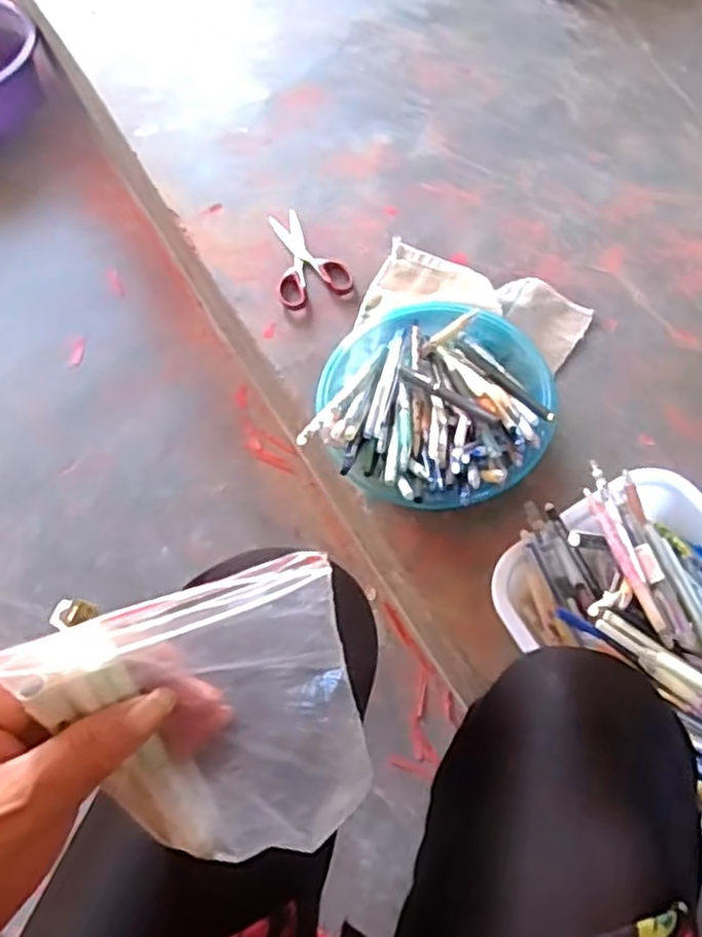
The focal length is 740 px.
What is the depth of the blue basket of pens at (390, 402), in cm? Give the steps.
Edge pixels: (300, 430), (555, 430)
Physical size across the view ≈ 24.4 cm
Size in the image = 555 - 300 = 255 px
Depth = focal length × physical size / size in the image = 740 × 24.4 / 255 = 70.8 cm
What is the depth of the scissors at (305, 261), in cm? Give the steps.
Edge pixels: (271, 216), (297, 311)
Physical size across the view ≈ 11.7 cm
Size in the image = √((297 - 271)² + (311 - 216)²) = 98 px
Depth = focal length × physical size / size in the image = 740 × 11.7 / 98 = 88.3 cm
